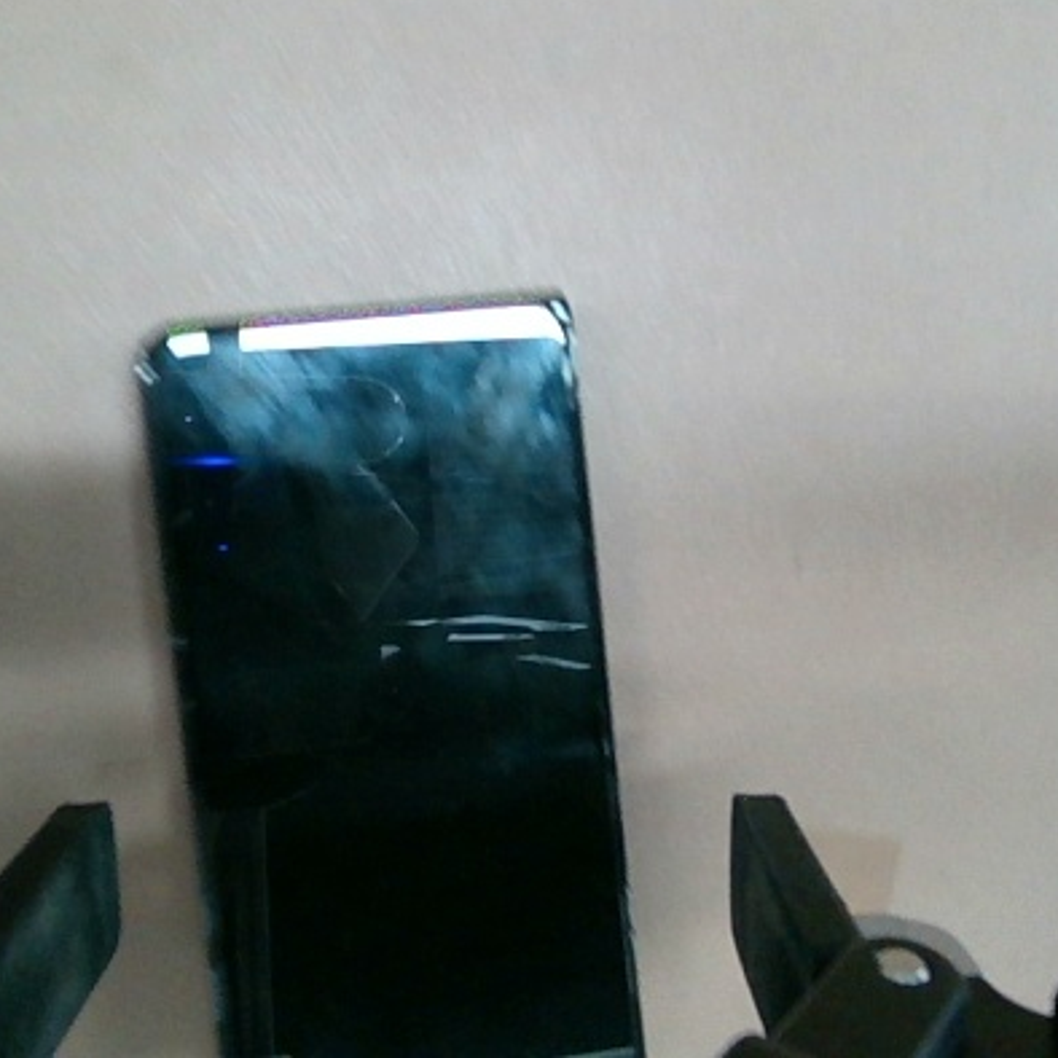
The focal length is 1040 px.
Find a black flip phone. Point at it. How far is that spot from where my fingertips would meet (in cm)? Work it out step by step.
Where the fingertips would meet: pixel (429, 818), depth ≈ 16.4 cm
Black flip phone: pixel (374, 533), depth ≈ 17.8 cm
Ahead = object depth − fingertip depth = 17.8 − 16.4 = 1.4 cm
Right of the fingertips ≈ -1.0 cm
Down from the fingertips ≈ -4.4 cm
Distance = √(ahead² + right² + down²) = √(1.4² + (-1.0)² + (-4.4)²) = 4.7 cm
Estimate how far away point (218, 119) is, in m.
0.173
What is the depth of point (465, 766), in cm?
18.4
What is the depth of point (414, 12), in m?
0.181
